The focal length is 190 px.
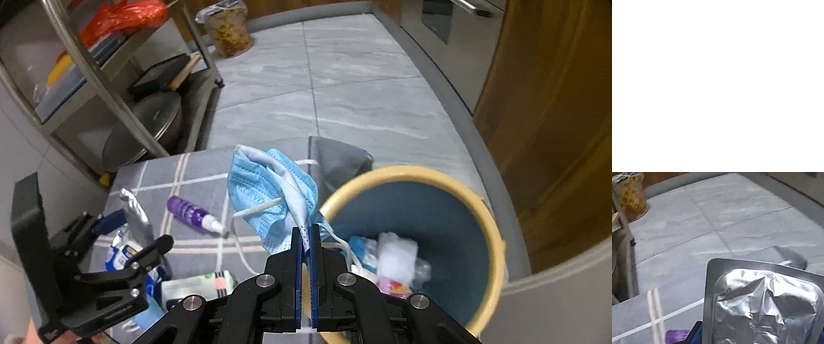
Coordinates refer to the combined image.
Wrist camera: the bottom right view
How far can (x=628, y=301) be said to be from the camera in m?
0.328

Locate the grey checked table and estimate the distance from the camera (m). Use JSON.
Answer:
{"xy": [618, 330], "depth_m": 0.284}

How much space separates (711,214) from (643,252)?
38.9 cm

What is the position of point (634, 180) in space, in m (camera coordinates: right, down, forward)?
(-0.512, -0.463, 0.959)

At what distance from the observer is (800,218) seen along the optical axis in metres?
0.839

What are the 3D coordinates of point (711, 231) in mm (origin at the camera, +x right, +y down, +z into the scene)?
(-33, -122, 850)

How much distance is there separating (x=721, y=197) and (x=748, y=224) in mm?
365

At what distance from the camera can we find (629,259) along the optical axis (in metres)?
0.664

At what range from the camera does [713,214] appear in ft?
3.162

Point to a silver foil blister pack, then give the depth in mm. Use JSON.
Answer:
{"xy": [760, 330], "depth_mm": 89}

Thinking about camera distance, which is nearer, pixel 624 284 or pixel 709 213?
pixel 624 284

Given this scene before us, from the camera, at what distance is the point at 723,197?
1.098 metres

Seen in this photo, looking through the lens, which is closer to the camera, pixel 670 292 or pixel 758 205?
pixel 670 292

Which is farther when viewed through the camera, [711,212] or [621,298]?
[711,212]

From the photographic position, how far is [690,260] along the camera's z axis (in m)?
0.730

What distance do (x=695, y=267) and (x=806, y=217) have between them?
59.2 centimetres

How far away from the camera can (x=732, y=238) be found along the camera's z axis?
2.584ft

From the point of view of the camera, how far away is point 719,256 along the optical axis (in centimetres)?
72.0

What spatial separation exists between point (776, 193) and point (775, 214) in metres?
0.234
